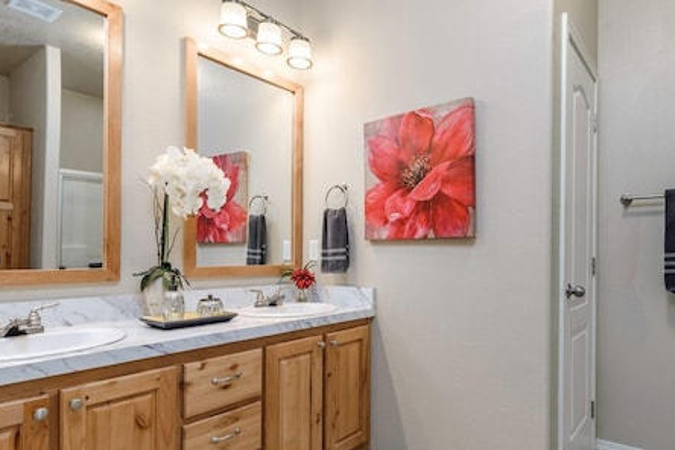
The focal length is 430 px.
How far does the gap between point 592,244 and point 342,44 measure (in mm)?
1768

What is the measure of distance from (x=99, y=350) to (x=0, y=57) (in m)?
1.14

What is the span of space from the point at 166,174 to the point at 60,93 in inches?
18.7

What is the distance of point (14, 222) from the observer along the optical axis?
1.68 metres

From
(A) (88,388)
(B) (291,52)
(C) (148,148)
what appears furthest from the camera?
(B) (291,52)

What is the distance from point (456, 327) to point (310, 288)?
917 millimetres

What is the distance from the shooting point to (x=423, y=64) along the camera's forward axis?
209cm

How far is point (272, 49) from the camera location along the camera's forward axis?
2362 millimetres

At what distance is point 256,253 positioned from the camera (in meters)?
2.40

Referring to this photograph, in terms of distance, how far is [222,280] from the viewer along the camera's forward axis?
2245 mm

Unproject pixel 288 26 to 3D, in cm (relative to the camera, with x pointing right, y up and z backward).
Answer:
(-27, 115, -266)

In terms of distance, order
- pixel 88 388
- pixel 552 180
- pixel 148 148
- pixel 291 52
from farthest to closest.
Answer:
pixel 291 52 > pixel 148 148 > pixel 552 180 > pixel 88 388

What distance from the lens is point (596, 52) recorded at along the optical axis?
236cm

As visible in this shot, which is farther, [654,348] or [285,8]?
[285,8]

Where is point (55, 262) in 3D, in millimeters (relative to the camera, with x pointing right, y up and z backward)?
(-1039, -147, -1754)

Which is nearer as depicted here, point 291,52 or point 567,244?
point 567,244

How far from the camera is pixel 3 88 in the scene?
169 cm

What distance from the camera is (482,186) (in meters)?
1.84

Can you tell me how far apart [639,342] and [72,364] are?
2549 mm

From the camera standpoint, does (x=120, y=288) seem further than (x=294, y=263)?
No

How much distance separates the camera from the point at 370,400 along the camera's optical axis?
2208 mm

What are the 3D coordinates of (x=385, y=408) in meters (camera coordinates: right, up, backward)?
(0.25, -0.95, -2.15)

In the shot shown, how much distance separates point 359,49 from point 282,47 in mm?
416
